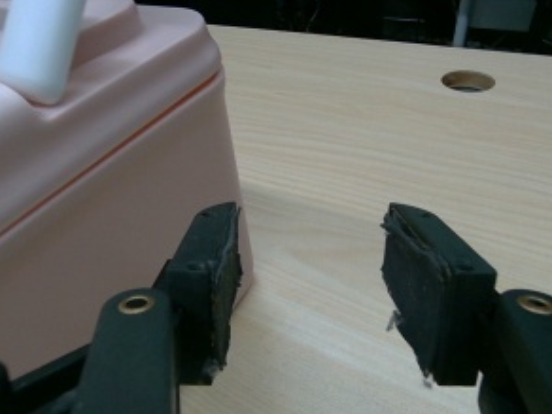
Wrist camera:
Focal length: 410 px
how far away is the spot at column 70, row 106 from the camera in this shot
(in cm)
About 11.0 centimeters.
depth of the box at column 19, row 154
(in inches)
About 4.0 inches.
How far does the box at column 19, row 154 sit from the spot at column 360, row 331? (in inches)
About 6.7 inches.
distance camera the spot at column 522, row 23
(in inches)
About 55.3 inches.
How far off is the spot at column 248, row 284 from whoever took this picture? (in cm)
About 23.6 centimeters.
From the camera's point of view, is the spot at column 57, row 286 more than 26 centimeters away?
No.
